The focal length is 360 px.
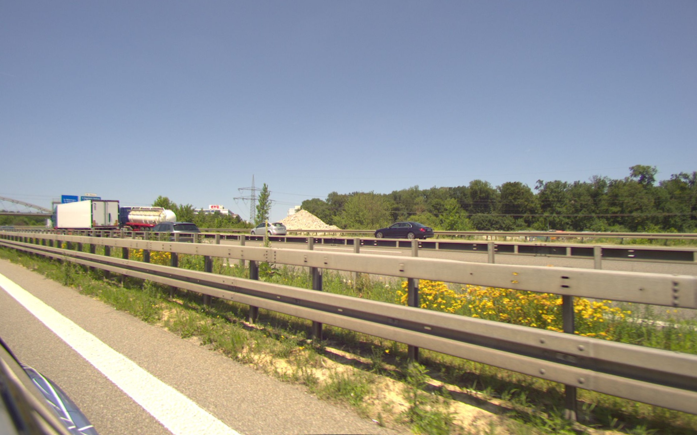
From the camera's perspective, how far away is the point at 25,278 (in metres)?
9.89

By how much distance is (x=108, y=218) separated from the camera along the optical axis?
3697 cm

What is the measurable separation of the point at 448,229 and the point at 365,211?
41920mm

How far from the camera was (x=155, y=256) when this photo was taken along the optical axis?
11.1 m

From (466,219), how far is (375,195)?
86.5ft

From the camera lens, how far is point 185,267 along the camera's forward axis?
11.0m

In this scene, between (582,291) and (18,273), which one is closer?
(582,291)

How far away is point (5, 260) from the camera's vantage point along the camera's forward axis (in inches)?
609

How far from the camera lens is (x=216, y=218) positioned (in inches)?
2591

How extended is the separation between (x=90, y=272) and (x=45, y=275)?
1.23 meters

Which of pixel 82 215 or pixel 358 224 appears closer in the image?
pixel 82 215

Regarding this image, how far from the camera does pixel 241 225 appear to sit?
5943 centimetres

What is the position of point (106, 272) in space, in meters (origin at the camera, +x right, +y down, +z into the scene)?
(-6.93, 1.61, 10.61)

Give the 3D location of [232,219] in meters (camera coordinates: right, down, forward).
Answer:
(-18.89, 0.58, 62.07)

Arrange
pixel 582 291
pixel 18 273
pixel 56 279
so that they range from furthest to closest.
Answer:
pixel 18 273, pixel 56 279, pixel 582 291

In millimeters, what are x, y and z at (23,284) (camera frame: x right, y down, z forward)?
(-7946, 1640, 8990)

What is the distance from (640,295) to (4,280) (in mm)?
13059

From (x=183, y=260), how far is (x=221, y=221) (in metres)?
58.9

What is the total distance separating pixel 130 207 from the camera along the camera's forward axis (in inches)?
1724

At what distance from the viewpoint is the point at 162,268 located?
1107 cm

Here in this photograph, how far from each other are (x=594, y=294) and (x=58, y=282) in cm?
1114

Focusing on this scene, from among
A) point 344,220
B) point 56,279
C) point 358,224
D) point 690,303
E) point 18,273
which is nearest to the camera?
point 690,303
